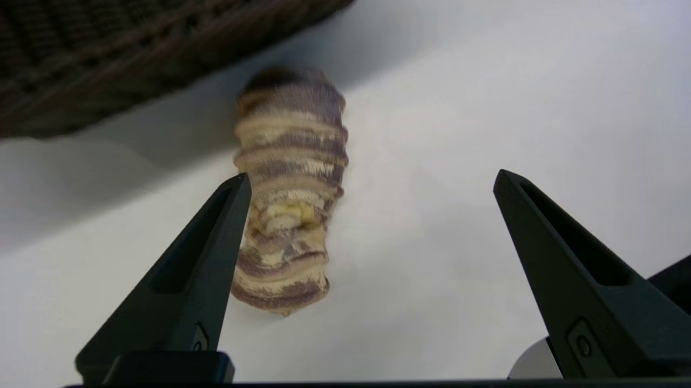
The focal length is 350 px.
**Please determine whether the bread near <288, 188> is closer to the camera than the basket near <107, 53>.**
No.

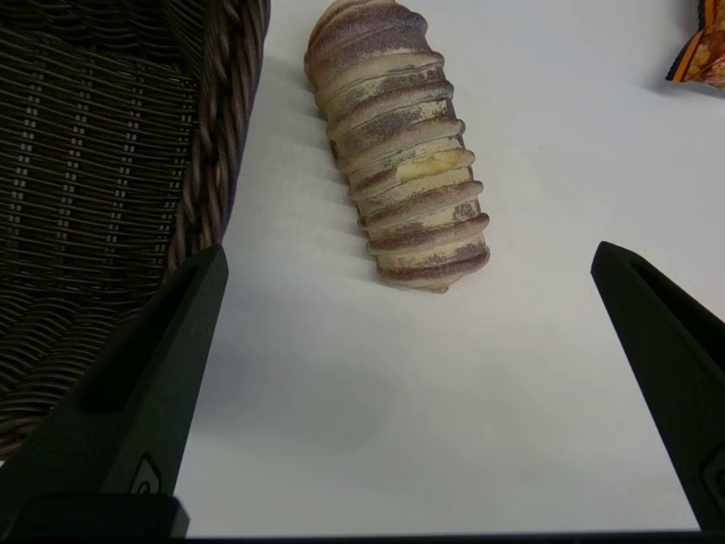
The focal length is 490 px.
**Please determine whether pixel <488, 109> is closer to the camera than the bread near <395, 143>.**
No.

